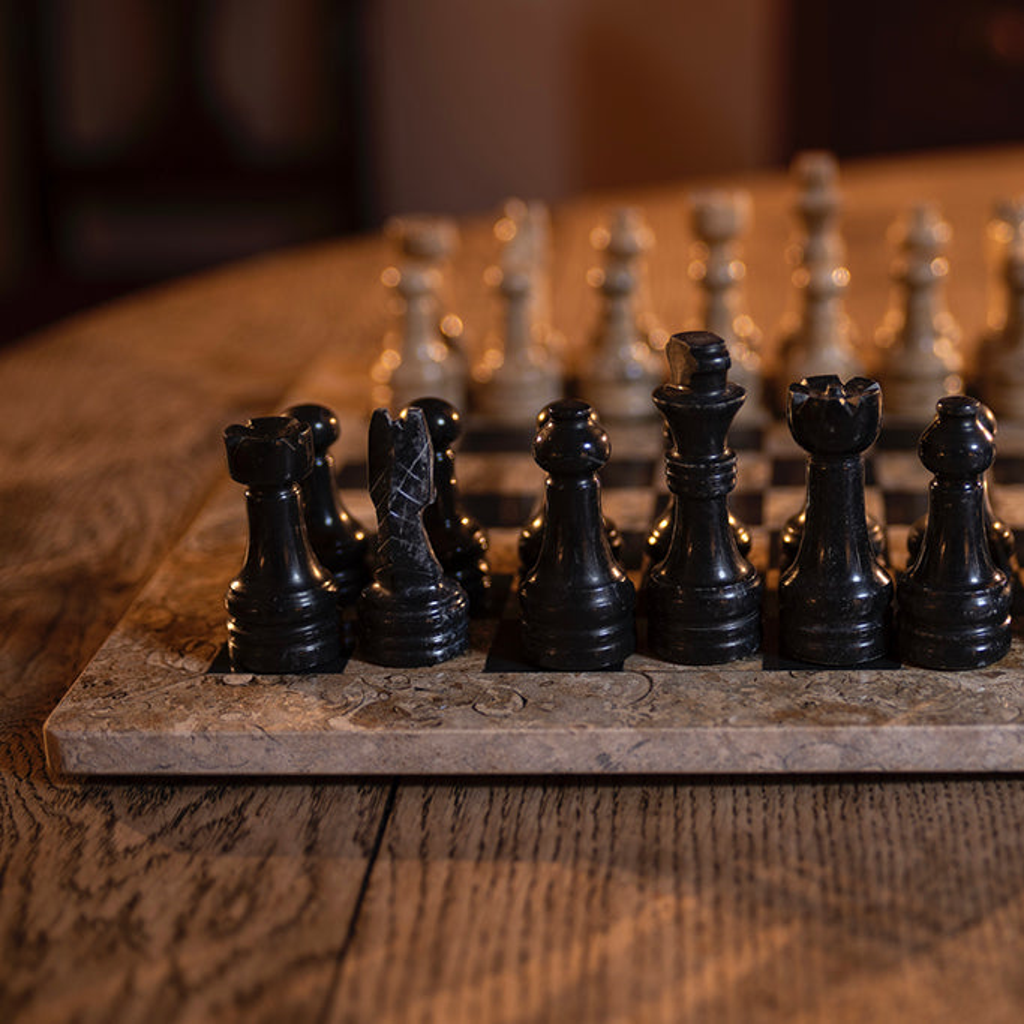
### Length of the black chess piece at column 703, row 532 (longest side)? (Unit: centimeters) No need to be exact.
Somewhere around 10 centimetres.

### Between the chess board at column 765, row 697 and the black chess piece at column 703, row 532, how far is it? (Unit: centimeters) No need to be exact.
Close to 6 centimetres.

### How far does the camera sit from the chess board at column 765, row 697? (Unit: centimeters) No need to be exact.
About 67 centimetres from the camera.

